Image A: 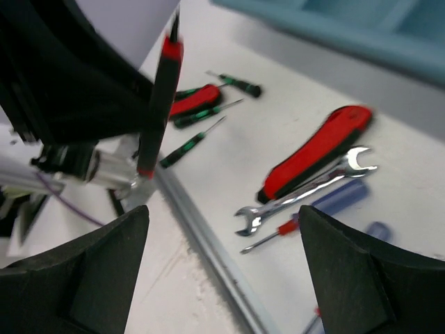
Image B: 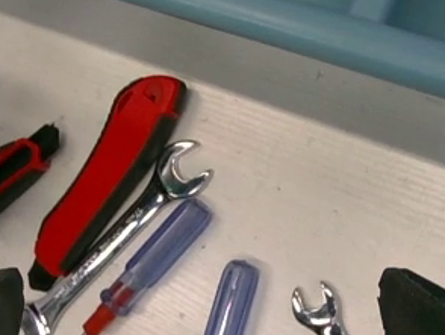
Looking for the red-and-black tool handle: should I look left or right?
left

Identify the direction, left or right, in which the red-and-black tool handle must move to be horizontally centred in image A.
left

